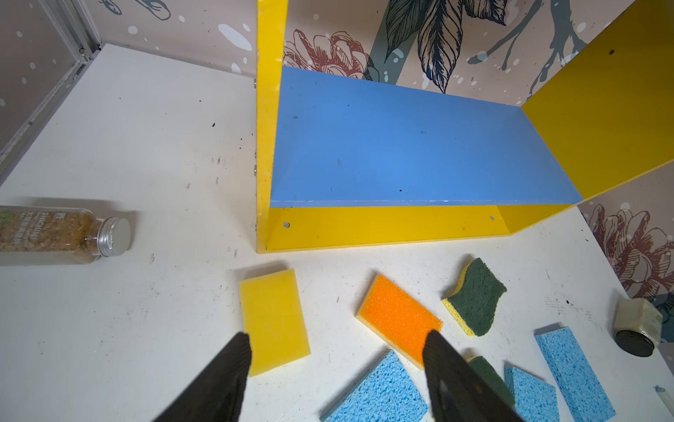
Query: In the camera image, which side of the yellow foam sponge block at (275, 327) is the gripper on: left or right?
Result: right
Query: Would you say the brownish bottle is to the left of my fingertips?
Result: yep
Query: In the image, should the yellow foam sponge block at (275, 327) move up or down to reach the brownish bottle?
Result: up
